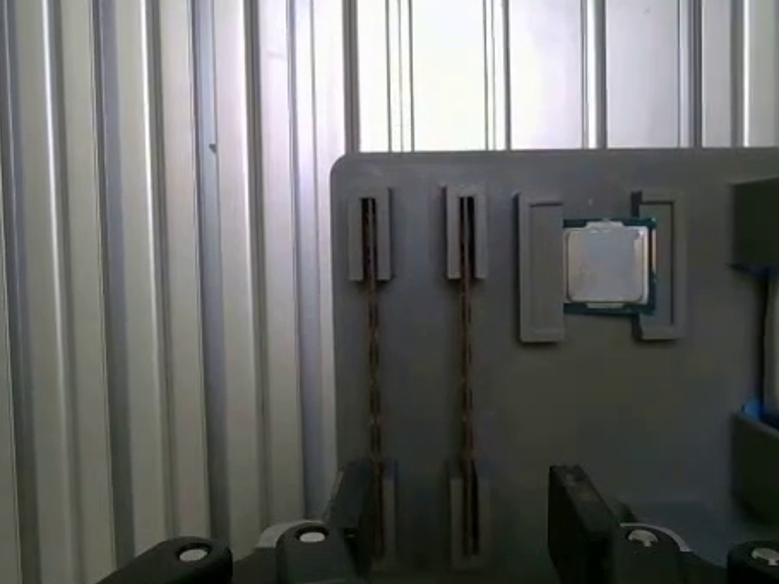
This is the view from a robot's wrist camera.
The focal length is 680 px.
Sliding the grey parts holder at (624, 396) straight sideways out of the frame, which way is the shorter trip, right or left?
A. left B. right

B

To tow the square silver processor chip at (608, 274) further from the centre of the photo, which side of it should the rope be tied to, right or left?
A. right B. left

A

